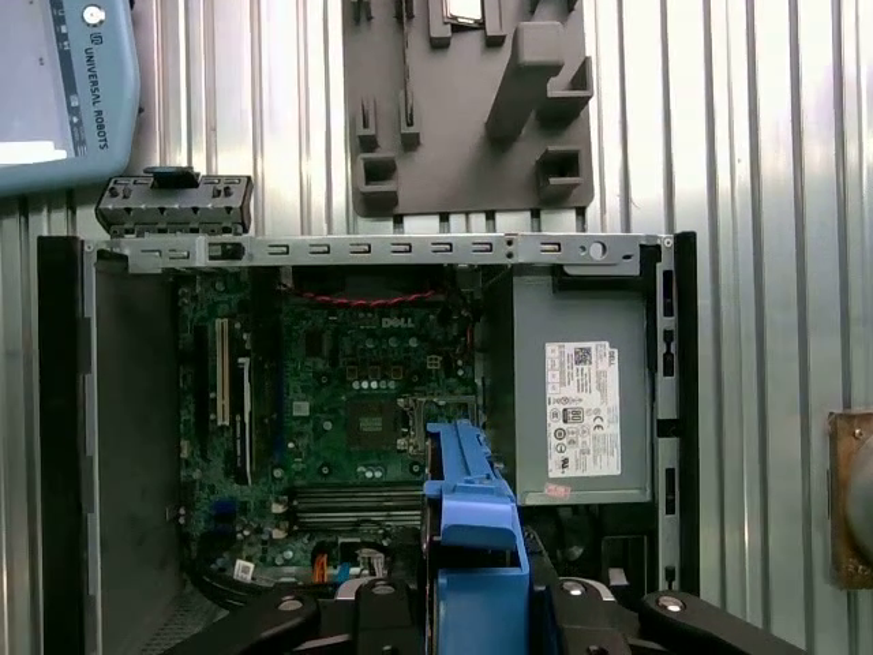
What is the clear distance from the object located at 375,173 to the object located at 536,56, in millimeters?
78

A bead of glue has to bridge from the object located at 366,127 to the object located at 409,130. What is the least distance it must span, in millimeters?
18

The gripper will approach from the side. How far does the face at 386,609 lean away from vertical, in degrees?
2

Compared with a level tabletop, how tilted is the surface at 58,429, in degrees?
4

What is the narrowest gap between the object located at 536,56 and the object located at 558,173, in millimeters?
22

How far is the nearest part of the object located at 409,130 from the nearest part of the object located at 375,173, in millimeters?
20

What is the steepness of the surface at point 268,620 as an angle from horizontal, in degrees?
88

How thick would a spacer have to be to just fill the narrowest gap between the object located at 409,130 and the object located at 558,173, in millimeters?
98

